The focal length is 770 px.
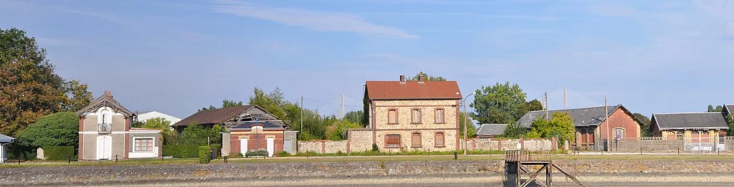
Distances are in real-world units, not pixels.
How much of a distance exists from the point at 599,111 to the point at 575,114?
5.96 metres

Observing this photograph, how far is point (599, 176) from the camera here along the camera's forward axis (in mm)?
44743

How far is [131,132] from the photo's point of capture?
1993 inches

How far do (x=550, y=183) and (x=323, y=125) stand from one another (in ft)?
85.2

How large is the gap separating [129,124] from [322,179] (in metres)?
15.3

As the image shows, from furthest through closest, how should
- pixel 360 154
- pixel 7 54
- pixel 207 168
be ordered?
pixel 7 54 > pixel 360 154 > pixel 207 168

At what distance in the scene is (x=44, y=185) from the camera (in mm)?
40719

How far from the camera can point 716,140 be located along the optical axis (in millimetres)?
58113

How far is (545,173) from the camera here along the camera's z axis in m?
45.1

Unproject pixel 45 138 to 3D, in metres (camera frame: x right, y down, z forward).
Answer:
(-21.33, 2.97, 51.04)

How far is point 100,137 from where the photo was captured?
49.9 m

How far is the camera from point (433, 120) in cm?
5657

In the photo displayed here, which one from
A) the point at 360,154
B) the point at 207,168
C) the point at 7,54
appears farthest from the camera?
the point at 7,54

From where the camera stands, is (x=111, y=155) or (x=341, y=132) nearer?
(x=111, y=155)

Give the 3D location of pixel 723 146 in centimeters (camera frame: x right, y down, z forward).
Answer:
(2519, 377, 5497)

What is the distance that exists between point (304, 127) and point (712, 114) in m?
35.4

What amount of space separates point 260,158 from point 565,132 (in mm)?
24148

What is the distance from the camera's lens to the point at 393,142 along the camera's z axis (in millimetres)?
56336

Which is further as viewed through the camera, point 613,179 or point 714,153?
point 714,153

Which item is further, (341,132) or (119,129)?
(341,132)

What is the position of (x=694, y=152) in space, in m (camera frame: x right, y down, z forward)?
(22.84, 4.11, 54.32)

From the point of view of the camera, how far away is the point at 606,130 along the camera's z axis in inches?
2558

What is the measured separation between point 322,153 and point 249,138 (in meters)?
5.25
